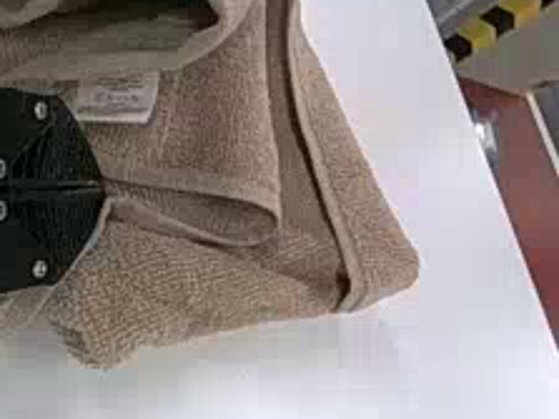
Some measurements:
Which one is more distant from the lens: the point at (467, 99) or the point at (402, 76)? point at (467, 99)
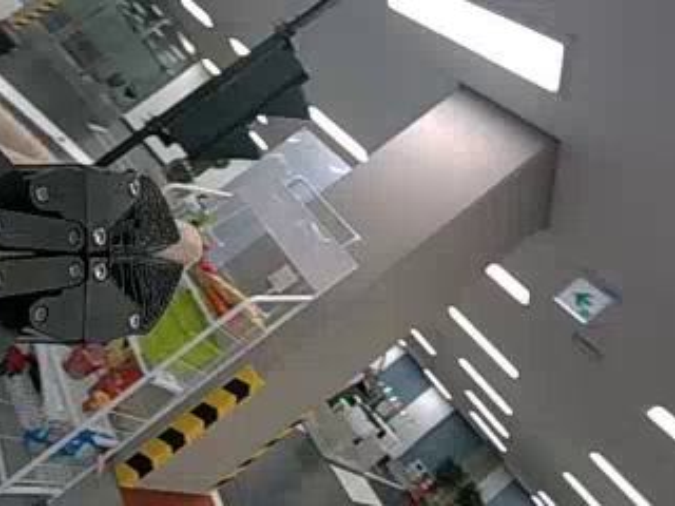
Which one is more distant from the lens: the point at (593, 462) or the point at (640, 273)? point at (593, 462)
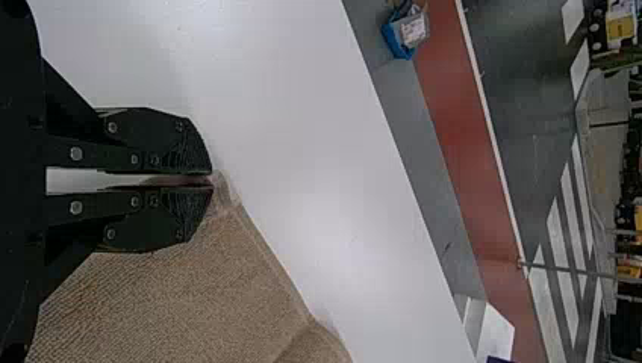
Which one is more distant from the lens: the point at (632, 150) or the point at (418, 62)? point at (632, 150)
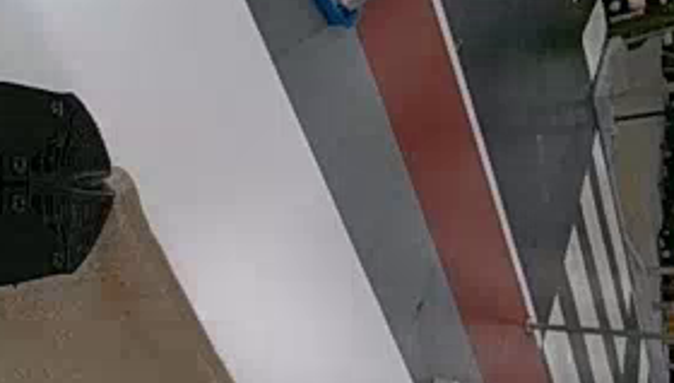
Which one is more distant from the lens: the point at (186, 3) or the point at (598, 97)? point at (598, 97)
